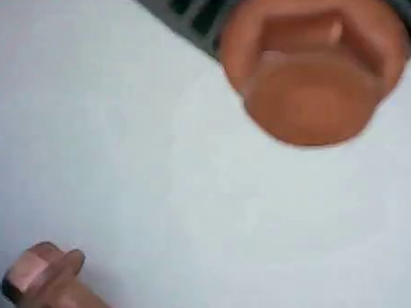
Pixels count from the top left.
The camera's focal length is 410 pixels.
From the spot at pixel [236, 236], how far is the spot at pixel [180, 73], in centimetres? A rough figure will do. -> 10 cm.
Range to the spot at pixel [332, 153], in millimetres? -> 230 mm.
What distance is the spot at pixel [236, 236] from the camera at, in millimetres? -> 245 mm.
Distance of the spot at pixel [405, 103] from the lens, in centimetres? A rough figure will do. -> 22 cm.
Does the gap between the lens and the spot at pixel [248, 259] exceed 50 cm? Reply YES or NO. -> NO.
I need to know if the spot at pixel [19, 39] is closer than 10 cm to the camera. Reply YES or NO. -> NO.
